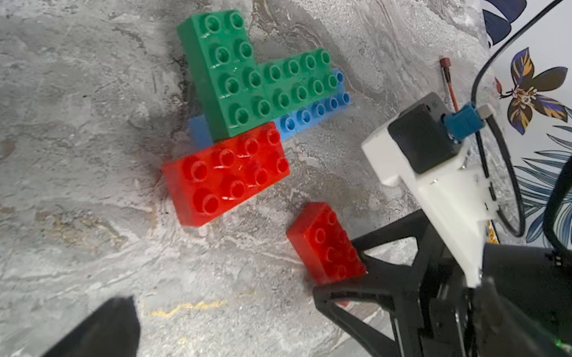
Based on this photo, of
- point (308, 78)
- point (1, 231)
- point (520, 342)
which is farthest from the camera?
point (308, 78)

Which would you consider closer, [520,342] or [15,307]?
[520,342]

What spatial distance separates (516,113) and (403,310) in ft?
1.85

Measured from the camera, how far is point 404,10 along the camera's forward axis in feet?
1.29

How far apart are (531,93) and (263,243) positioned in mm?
588

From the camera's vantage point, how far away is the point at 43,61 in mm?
173

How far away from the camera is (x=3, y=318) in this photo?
0.17 meters

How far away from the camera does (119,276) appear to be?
195 millimetres

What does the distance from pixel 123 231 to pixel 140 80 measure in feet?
0.25

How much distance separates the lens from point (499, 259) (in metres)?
0.20

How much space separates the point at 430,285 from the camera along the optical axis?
215mm

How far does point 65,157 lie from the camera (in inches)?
7.05

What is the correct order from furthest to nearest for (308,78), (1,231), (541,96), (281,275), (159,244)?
(541,96) → (281,275) → (308,78) → (159,244) → (1,231)

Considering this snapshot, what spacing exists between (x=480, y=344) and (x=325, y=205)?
170 millimetres

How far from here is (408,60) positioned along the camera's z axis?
393 millimetres

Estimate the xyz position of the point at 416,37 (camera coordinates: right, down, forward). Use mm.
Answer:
(157, -159, 409)

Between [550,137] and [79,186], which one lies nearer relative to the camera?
[79,186]

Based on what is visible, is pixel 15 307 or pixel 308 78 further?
pixel 308 78

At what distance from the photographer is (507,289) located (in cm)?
19.1

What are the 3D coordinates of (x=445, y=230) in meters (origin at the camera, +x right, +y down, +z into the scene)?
(0.089, 0.026, 0.204)

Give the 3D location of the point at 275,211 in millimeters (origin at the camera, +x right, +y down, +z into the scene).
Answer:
(-7, 19, 260)

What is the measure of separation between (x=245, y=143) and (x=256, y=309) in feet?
0.35

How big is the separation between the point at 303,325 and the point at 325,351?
2.9 cm
